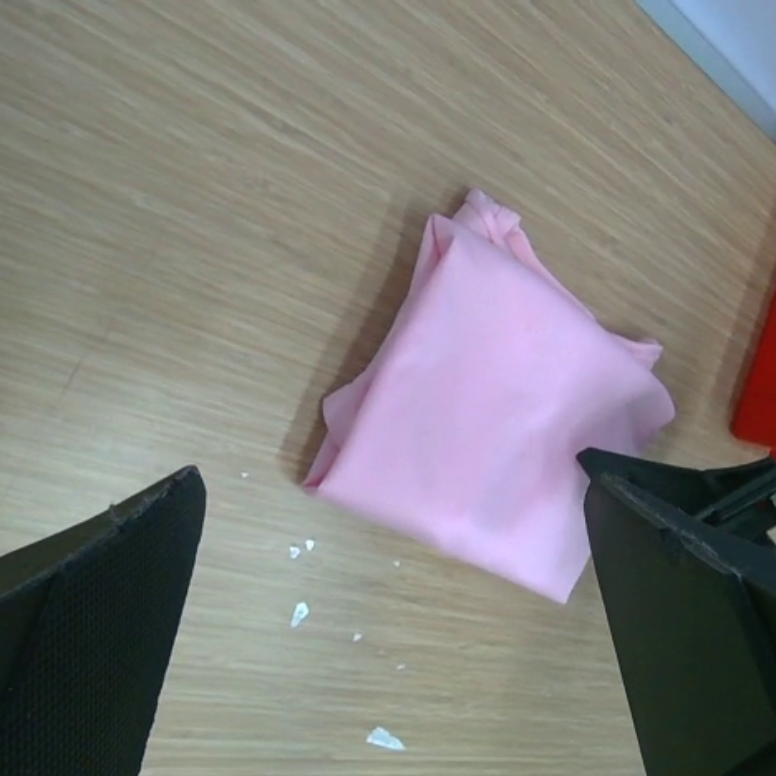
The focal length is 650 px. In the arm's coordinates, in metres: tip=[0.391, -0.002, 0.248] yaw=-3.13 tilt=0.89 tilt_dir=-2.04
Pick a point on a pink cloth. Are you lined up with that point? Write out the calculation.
Pink cloth: at (496, 377)
Spot straight below the gripper: (187, 390)
Error right in the picture ≈ 0.183 m
Error up in the picture ≈ 0.002 m
Picture right, in the arm's axes = (cos(yaw), sin(yaw)) = (cos(-3.13), sin(-3.13)) = (-1.000, -0.012)
Picture up, in the arm's axes = (-sin(yaw), cos(yaw)) = (0.012, -1.000)
Move = error right × picture right + error up × picture up = 0.183 × (-1.000, -0.012) + 0.002 × (0.012, -1.000) = (-0.183, -0.004) m
Target = tip + move = (0.391, -0.002) + (-0.183, -0.004) = (0.208, -0.006) m
Distance to move = √((-0.183)² + (-0.004)²) = 0.183 m
Lined up (within 0.02 m)? 0.183 ≥ 0.02, so no
